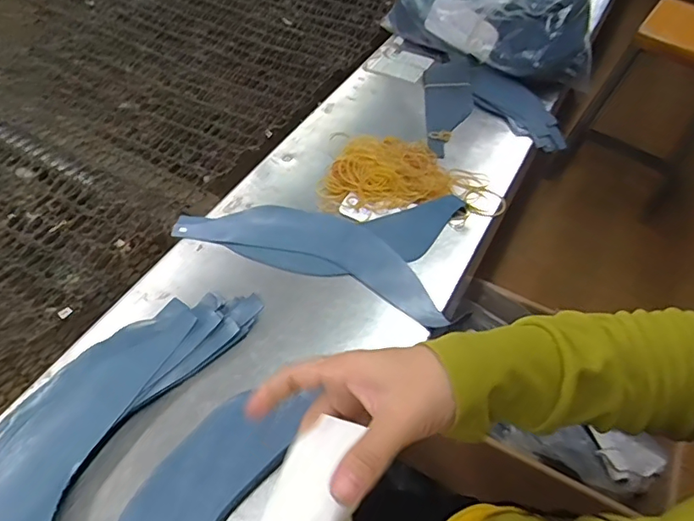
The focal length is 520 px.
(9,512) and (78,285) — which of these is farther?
(78,285)

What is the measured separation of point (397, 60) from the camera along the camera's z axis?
766 mm

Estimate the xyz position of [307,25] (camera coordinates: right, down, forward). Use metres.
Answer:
(-0.069, -0.401, 0.875)

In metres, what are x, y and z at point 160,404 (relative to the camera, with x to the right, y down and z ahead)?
(-0.151, 0.117, 0.413)

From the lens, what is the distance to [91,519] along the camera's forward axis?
0.360 metres

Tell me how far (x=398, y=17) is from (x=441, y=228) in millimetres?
407

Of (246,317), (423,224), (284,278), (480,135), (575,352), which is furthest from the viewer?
(480,135)

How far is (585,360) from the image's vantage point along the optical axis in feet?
1.065

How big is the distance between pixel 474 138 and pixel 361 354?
0.439m

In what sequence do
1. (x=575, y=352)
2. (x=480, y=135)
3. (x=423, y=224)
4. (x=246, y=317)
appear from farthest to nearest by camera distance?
(x=480, y=135) → (x=423, y=224) → (x=246, y=317) → (x=575, y=352)

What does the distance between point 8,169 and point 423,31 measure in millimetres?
591

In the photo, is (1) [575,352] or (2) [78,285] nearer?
(1) [575,352]

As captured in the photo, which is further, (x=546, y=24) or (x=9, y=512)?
(x=546, y=24)

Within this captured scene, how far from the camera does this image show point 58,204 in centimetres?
57.0

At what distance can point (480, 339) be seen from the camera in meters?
0.312

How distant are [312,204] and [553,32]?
40.1cm

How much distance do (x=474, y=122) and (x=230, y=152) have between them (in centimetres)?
31.6

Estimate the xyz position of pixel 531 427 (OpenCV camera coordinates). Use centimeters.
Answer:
(11.4, 10.4, 33.2)

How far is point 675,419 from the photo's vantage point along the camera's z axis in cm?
36.4

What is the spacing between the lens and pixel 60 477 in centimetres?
35.5

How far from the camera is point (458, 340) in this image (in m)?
0.306

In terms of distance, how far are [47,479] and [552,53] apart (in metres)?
0.724

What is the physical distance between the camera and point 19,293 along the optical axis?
490mm
